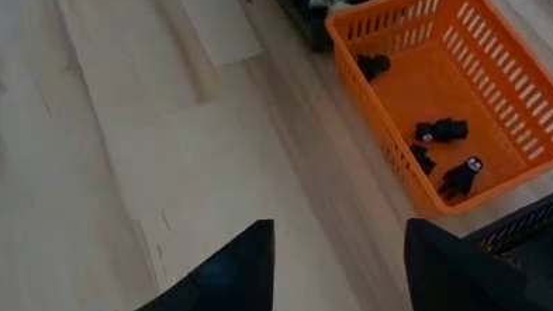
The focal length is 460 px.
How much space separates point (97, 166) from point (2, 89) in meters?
0.10

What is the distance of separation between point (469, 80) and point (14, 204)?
0.34 m

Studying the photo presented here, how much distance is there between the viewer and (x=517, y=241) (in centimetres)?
28.0

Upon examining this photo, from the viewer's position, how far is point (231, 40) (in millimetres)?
370

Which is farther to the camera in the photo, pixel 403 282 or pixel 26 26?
pixel 26 26

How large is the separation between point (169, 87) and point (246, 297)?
0.970 feet

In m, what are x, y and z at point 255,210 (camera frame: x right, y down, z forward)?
(-0.014, 0.037, 0.307)

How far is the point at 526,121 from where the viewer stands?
1.002 ft

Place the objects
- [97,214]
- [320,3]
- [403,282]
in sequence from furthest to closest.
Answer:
[320,3]
[97,214]
[403,282]

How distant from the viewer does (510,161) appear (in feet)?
1.04

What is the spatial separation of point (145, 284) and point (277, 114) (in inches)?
5.83

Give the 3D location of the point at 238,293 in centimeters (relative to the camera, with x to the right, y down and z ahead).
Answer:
(-0.6, 2.1, 7.0)

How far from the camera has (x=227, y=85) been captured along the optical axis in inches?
13.82

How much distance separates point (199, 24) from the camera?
1.236 ft

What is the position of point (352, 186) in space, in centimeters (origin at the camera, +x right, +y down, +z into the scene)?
(5.3, 2.1, 31.4)

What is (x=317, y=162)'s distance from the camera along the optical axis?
0.32 meters

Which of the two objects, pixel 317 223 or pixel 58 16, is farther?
pixel 58 16

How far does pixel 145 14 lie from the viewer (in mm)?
382

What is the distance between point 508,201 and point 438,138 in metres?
0.06

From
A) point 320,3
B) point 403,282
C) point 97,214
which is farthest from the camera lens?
point 320,3

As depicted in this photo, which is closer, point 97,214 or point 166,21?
point 97,214

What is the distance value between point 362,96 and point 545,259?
15.8 cm

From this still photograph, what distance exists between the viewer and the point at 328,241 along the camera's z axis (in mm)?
297
